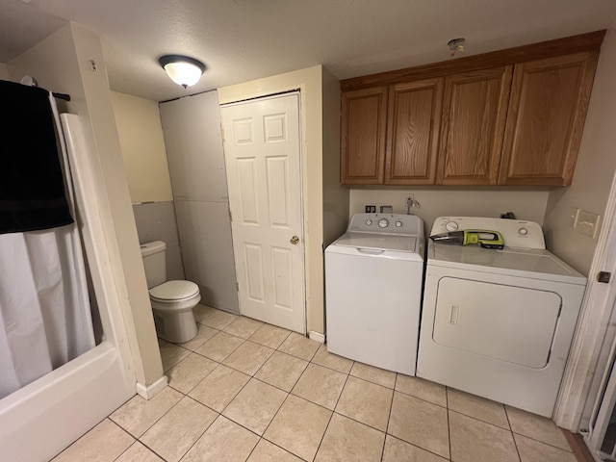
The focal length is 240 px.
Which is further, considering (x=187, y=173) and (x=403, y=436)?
(x=187, y=173)

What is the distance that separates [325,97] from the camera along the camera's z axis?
5.65ft

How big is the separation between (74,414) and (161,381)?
431 mm

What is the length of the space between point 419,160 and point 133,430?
8.40 feet

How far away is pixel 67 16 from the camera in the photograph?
1100mm

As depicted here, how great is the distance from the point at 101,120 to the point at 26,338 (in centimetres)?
120

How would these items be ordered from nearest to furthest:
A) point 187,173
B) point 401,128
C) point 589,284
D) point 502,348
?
1. point 589,284
2. point 502,348
3. point 401,128
4. point 187,173

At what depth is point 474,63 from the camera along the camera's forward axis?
1.55m

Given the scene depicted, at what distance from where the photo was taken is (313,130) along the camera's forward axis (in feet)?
5.70

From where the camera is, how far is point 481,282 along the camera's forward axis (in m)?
1.39

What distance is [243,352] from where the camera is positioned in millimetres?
2014

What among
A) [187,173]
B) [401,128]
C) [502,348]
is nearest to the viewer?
[502,348]

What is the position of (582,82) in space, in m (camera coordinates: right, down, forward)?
(1.54, -0.83, 1.35)

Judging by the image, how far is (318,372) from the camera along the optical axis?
180 centimetres

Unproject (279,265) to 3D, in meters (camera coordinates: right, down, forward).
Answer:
(-0.26, 0.31, 2.17)

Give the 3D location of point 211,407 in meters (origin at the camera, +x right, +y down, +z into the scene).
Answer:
(-0.62, 1.13, 1.54)

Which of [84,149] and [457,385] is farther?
[457,385]

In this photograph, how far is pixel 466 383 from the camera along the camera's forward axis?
1537 millimetres

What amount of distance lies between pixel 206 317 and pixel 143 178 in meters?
1.50

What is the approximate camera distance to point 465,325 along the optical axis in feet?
4.83

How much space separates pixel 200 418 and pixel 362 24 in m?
2.39

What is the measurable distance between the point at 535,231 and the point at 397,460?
65.0 inches

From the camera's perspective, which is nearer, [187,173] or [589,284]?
[589,284]
